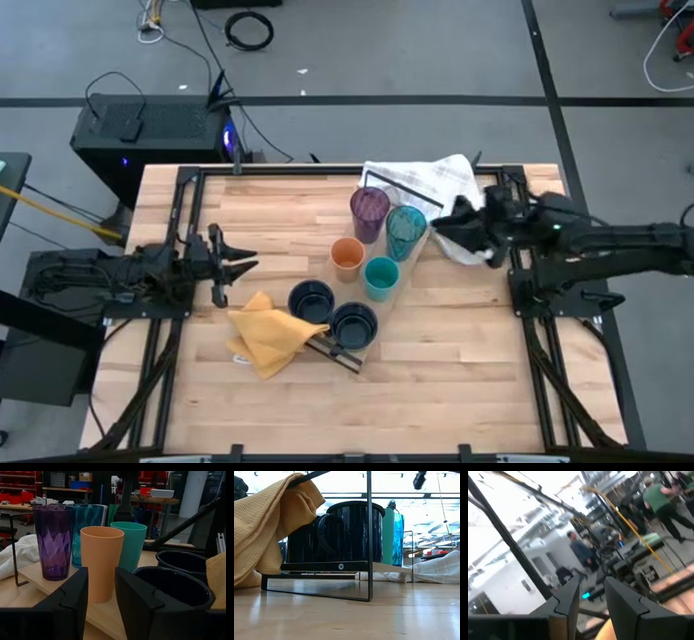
<question>Could you estimate how far the orange cup at column 101, row 560 is from the fingertips of the gripper?</question>
<answer>0.170 meters</answer>
